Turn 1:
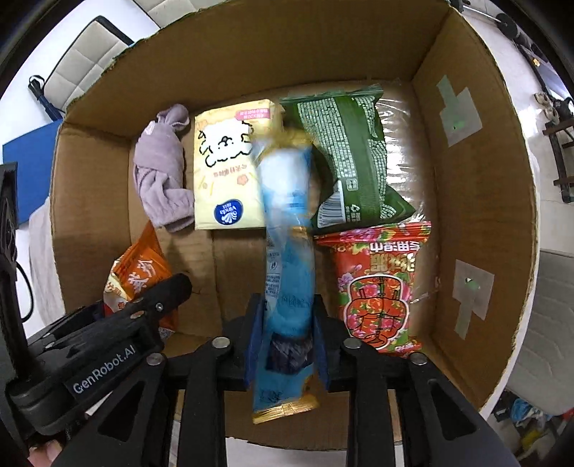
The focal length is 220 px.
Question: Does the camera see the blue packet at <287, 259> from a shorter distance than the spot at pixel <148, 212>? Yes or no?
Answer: yes

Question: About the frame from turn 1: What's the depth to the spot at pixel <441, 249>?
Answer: ~0.140 m

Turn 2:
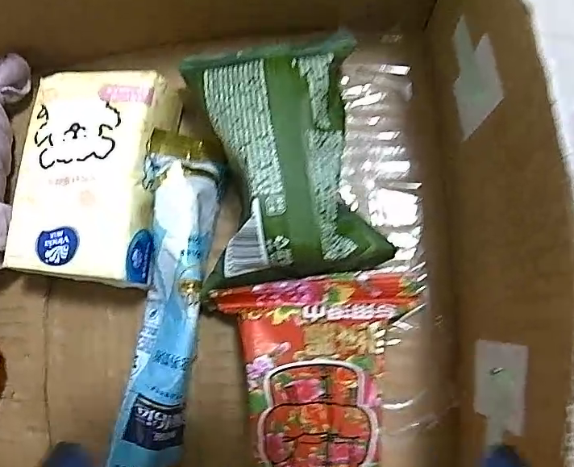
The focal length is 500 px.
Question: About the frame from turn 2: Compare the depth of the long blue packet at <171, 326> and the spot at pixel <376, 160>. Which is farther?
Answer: the spot at pixel <376, 160>

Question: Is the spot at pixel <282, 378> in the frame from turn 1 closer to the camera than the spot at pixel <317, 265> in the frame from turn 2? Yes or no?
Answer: yes

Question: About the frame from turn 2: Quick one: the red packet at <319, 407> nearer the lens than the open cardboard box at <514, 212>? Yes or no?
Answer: no

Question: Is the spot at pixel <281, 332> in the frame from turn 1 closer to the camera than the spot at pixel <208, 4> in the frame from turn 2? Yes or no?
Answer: yes

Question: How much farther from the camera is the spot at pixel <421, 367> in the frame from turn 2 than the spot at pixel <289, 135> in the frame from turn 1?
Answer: 0.096 m

